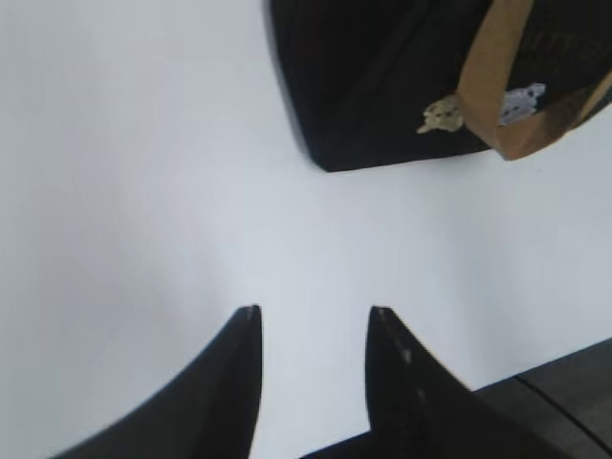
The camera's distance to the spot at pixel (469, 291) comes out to 31 cm.
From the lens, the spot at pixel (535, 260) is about 33 cm away.
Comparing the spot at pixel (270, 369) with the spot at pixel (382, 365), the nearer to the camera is the spot at pixel (382, 365).
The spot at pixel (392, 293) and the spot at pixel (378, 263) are 2 cm apart.
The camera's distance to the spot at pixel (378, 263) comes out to 30 cm.
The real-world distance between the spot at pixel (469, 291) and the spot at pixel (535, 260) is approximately 6 cm.
